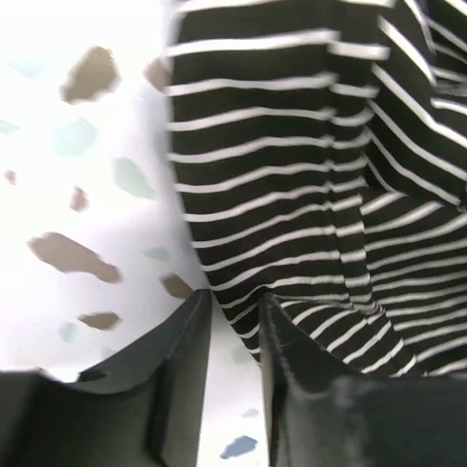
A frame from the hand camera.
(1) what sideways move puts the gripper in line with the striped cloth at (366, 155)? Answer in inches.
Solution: Right 1.9 in.
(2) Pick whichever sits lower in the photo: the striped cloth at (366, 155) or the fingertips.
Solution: The fingertips.
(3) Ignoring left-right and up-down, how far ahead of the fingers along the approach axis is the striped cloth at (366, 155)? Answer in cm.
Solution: Approx. 2.8 cm.
